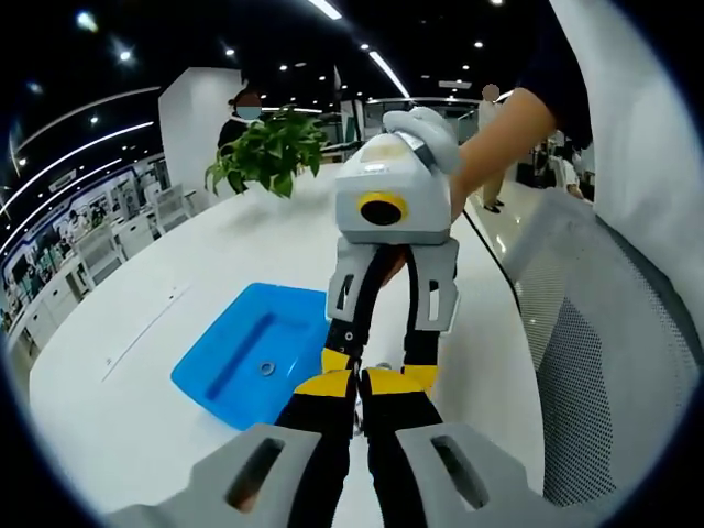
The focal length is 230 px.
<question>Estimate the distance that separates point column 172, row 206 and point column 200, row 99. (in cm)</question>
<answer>Approximately 151.8 cm.</answer>
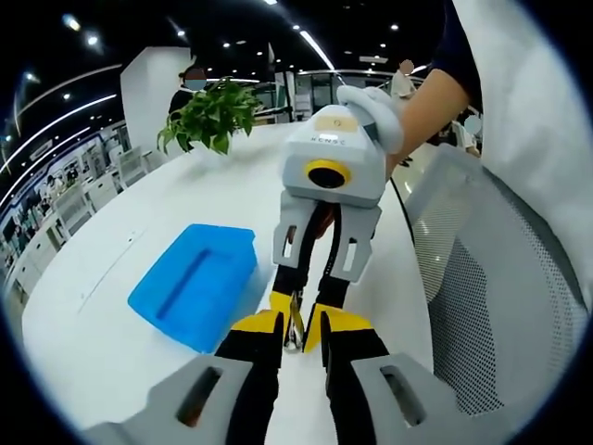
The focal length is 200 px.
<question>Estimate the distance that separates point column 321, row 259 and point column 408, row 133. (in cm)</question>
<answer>Approximately 20.0 cm.</answer>
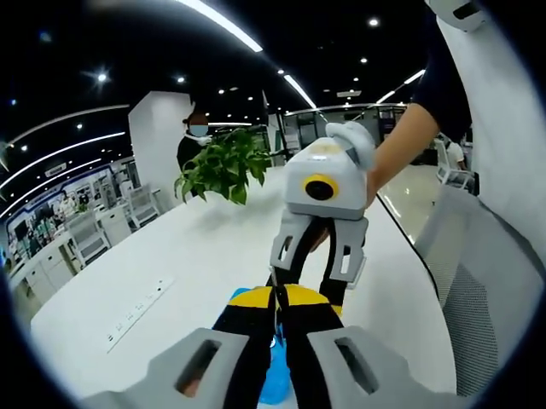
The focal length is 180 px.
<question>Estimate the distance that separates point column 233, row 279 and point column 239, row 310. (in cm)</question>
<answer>Approximately 32.3 cm.</answer>
